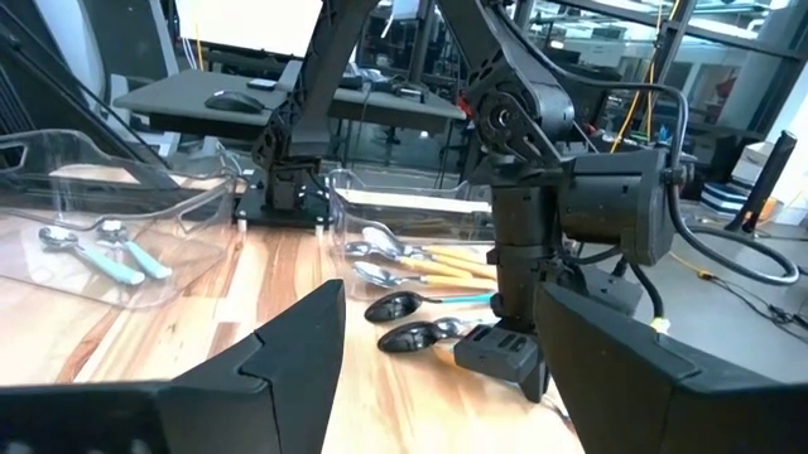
If a divider is placed between the gold handle at [424, 266] and the light-blue handle at [153, 266], on which side of it in the image does the light-blue handle at [153, 266] end up, left or right?

left

To carry something from the light-blue handle at [153, 266] over to the gold handle at [424, 266], which direction in the camera image does the arm travel, right or left?

right

